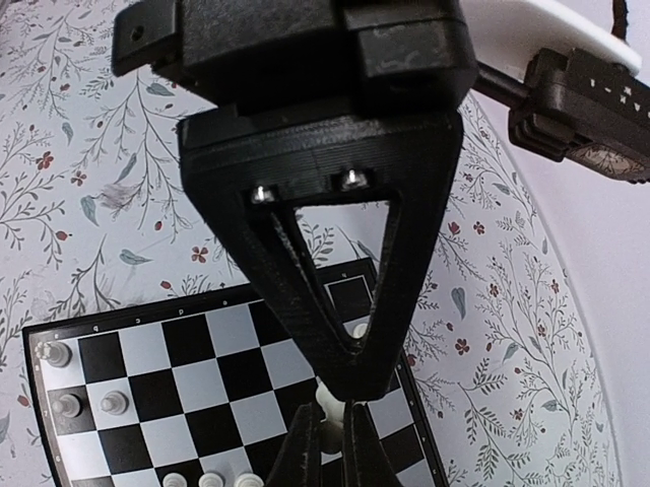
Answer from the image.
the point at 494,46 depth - 3.1 inches
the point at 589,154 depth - 3.2 inches
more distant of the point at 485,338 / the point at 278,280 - the point at 485,338
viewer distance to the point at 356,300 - 10.5 inches
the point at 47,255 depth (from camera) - 8.3 inches
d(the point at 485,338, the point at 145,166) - 14.1 inches
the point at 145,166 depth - 10.6 inches
